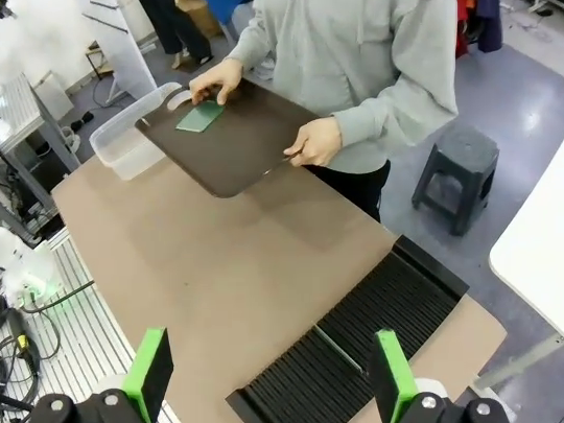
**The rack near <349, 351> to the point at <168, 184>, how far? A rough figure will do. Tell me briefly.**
Best guess: 64 centimetres.

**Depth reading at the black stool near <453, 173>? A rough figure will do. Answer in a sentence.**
The camera is 154 centimetres from the black stool near <453, 173>.

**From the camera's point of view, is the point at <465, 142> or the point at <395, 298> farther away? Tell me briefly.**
the point at <465, 142>

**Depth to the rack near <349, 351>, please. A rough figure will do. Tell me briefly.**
About 65 centimetres.

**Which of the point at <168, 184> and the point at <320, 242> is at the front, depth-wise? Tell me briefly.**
Going with the point at <320, 242>.

